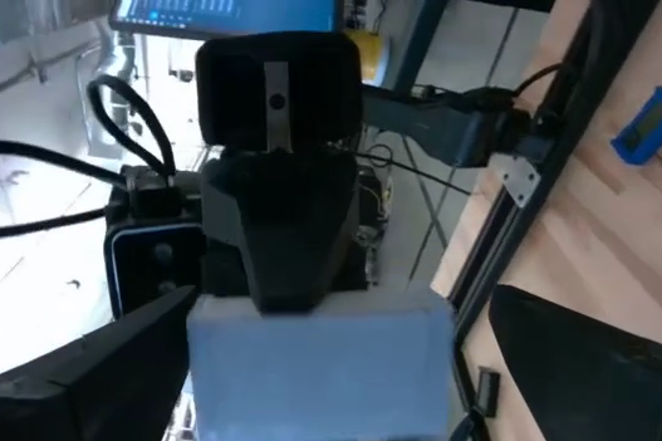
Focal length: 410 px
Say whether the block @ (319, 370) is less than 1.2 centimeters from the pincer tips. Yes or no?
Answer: No
